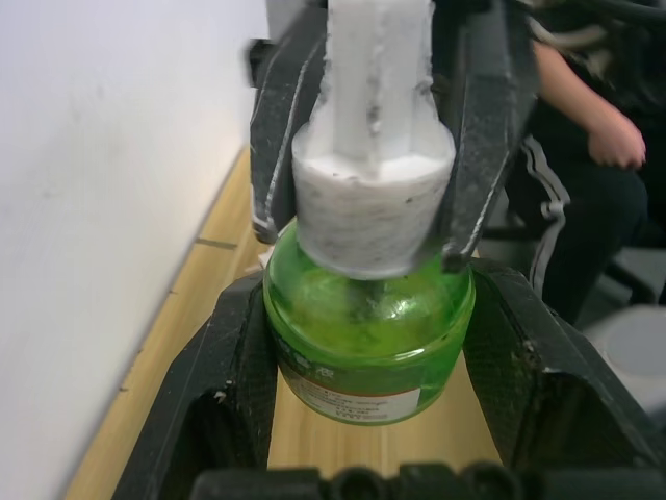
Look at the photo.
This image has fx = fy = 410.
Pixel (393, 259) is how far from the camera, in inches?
2.4 inches

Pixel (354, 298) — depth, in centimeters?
6.8 centimeters

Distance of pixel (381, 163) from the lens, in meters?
0.055 meters

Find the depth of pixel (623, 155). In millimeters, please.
782 millimeters

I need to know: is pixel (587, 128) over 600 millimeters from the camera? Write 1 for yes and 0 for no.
1

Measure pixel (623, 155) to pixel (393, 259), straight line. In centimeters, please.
92.6 centimeters

